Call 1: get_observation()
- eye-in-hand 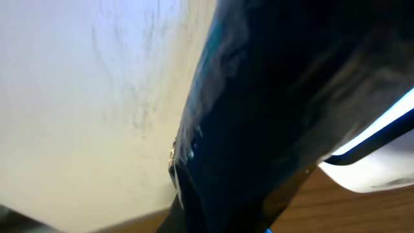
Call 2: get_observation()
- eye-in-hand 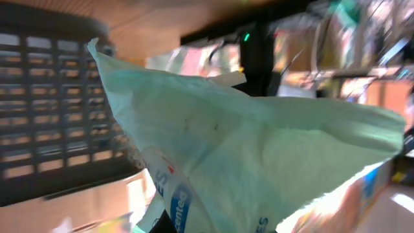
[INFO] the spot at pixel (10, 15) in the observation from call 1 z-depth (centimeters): 11
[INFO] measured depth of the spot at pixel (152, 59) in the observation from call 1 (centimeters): 16
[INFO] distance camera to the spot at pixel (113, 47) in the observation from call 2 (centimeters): 39
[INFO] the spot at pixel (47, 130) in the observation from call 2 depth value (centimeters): 30
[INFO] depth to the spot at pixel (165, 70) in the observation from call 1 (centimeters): 17
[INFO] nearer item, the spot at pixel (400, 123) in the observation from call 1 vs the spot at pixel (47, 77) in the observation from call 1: spot at pixel (400, 123) in the observation from call 1
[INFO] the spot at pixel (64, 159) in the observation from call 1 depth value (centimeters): 24
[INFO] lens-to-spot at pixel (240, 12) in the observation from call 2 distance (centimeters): 34
